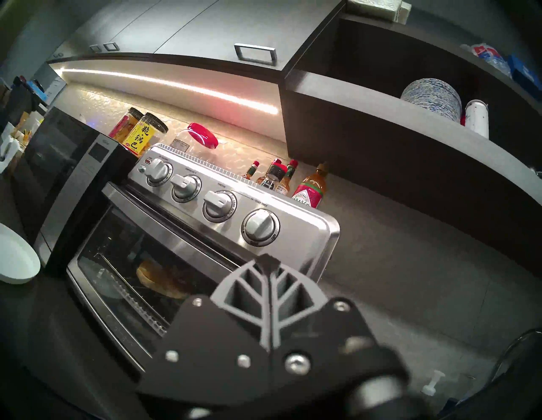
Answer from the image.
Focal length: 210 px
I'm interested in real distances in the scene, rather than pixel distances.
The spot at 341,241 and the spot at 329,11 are 66.6 cm apart.
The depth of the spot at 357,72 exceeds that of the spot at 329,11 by 20.6 cm.
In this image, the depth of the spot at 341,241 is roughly 60.3 cm.
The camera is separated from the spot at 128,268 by 31.8 cm.
